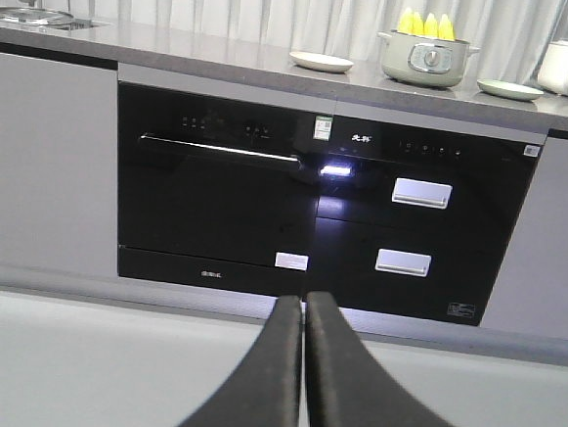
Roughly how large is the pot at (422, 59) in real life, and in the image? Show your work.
Real size ≈ 22.9 cm
Opposite edges: (383, 54), (465, 65)
Size in pixels = √((465 - 383)² + (65 - 54)²) = 83 px
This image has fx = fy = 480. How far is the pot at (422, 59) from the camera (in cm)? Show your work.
Depth = focal length · real size / size in pixels = 480 · 22.9 / 83 = 132.4 cm
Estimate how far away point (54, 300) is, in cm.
162.1
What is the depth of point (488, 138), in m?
1.321
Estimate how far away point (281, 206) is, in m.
1.445
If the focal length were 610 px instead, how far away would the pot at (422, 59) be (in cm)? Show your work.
Depth = focal length · real size / size in pixels = 610 · 22.9 / 83 = 168.3 cm
